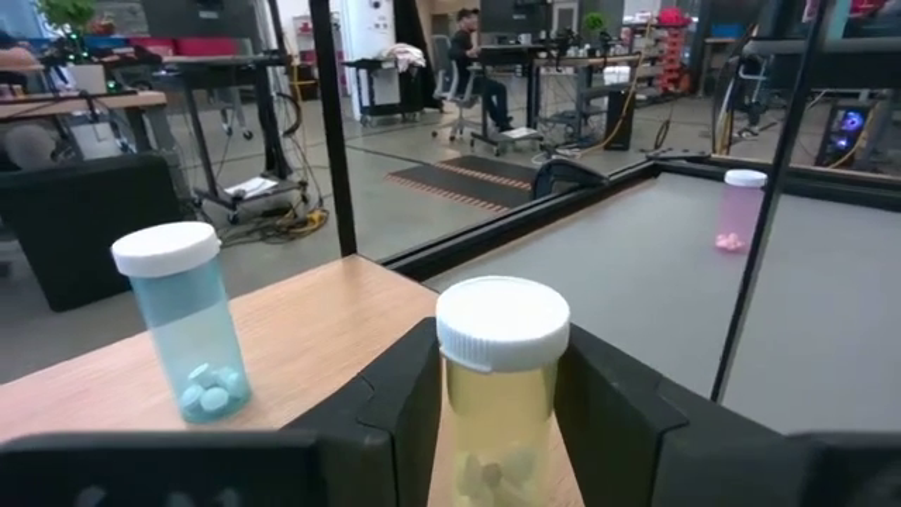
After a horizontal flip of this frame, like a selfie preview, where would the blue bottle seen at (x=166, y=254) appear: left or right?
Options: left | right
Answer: right
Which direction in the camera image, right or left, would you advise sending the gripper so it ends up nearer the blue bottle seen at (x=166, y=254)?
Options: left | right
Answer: left
